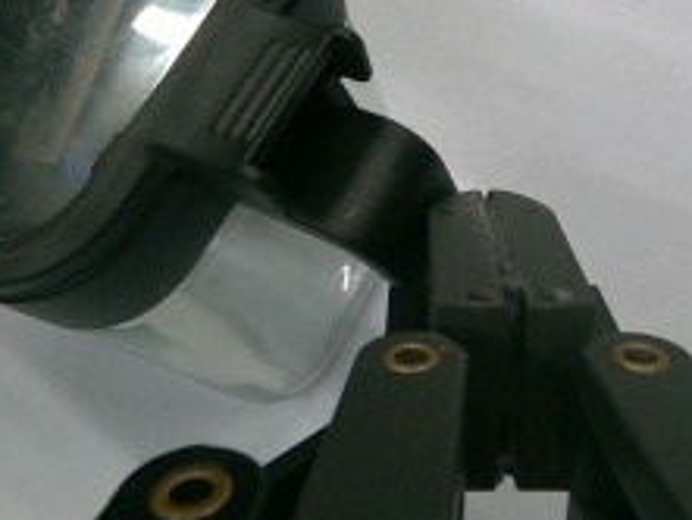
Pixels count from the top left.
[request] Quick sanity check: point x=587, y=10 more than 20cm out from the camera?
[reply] no
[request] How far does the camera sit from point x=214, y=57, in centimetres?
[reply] around 9.1cm
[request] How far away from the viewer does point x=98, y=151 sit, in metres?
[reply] around 0.091m
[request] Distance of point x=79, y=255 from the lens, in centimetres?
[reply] around 8.9cm
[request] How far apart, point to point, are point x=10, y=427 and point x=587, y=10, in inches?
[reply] around 7.1in
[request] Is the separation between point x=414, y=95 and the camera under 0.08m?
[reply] no
